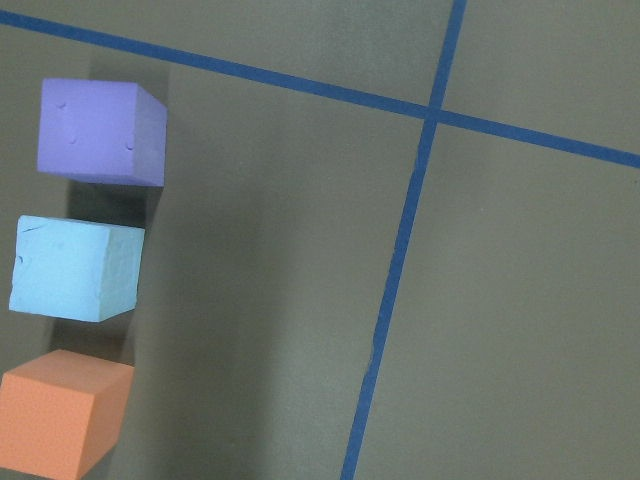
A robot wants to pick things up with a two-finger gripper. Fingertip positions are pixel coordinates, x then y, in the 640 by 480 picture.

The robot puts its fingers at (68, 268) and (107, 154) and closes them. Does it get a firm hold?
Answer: No

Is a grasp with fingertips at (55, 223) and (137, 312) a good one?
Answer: No

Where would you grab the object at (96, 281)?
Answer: [[71, 201], [87, 330]]

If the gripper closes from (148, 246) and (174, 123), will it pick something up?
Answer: No

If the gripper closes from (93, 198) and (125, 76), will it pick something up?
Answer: Yes

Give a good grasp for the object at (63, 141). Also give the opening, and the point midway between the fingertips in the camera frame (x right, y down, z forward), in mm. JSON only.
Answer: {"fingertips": [[108, 201], [109, 74]], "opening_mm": 89, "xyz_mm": [-148, -71, 323]}

